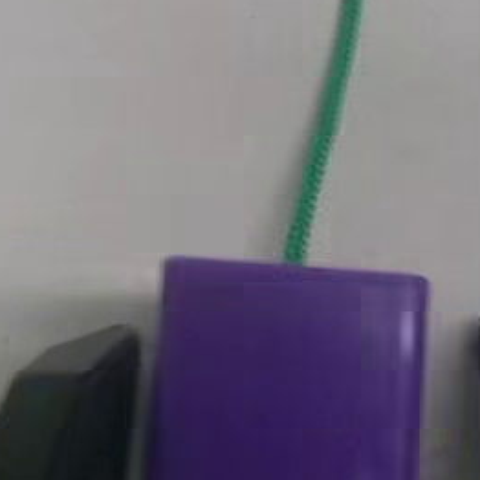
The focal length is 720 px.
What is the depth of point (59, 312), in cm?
10.8
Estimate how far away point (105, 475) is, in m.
0.080
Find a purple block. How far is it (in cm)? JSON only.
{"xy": [290, 365], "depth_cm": 7.9}
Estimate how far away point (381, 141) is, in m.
0.110
